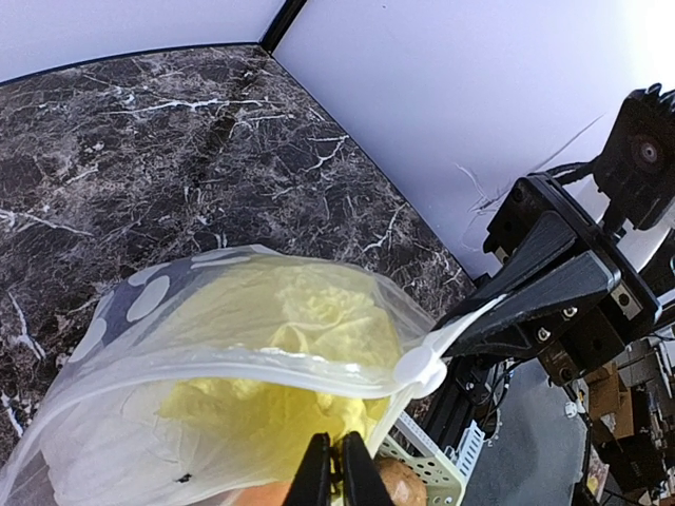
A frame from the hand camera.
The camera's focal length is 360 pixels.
- Could you estimate how far the zipper at pixel x=240, y=367 is from the camera in m? Roughly is fine. Answer in JSON.
- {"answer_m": 0.11}
- Could you estimate how far the spot at pixel x=320, y=86 is from the camera in m? Roughly is fine. Answer in JSON.
- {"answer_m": 0.75}
- Could you estimate how far the spot at pixel x=486, y=86 is from the camera in m? Roughly is fine. Answer in JSON.
- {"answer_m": 0.57}
- Could you estimate how far the spot at pixel x=591, y=125 is from the camera in m? Roughly is fine. Answer in JSON.
- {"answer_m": 0.49}
- Could you estimate how far the spot at pixel x=625, y=94 is from the camera in m? Roughly is fine. Answer in JSON.
- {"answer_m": 0.43}
- Could you estimate how far the spot at pixel x=393, y=274 is from the camera in m? Roughly is fine. Answer in JSON.
- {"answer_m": 0.55}
- the spot at pixel x=309, y=318 or the spot at pixel x=342, y=202 nearer to camera
Answer in JSON.
- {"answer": "spot at pixel x=309, y=318"}
